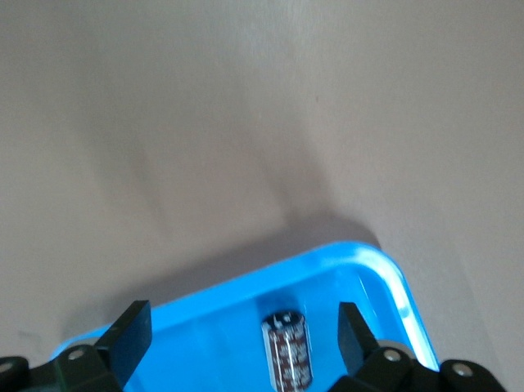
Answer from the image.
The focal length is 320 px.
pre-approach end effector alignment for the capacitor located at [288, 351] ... right by 2.6 centimeters and down by 3.9 centimeters
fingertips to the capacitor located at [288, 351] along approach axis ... 3.5 centimeters
